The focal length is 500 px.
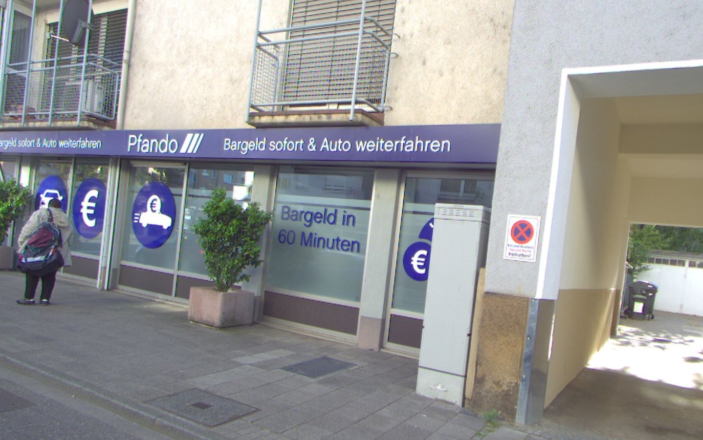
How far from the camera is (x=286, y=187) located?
8.40 m

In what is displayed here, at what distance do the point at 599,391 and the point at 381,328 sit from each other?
2929 millimetres

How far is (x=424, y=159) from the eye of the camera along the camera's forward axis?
6.18 metres

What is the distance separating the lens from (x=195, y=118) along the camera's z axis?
916cm

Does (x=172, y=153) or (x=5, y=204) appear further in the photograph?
(x=5, y=204)

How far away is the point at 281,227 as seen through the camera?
27.1 ft

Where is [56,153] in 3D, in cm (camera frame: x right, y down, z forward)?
(-571, -120, 1044)

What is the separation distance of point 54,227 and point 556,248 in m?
7.09

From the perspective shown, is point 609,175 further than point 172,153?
No

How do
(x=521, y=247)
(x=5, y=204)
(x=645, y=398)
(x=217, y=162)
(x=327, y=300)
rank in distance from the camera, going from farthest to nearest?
(x=5, y=204), (x=217, y=162), (x=327, y=300), (x=645, y=398), (x=521, y=247)

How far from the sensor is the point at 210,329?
728 centimetres

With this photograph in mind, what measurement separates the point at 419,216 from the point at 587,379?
10.6 ft

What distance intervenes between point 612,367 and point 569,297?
3.35m

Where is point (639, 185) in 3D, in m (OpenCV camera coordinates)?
(7.69, -0.89, 13.08)

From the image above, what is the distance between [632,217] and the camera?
13.1 meters

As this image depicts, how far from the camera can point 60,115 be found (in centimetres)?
1029

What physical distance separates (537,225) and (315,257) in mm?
4271

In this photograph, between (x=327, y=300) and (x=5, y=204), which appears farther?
(x=5, y=204)

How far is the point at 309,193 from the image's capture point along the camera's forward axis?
8.92 metres

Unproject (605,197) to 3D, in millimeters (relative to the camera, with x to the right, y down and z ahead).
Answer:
(4117, -345, 7954)

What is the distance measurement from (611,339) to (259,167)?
9.46m

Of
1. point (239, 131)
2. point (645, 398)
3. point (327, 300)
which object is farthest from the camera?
point (239, 131)

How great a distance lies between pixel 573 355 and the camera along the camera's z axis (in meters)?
6.36
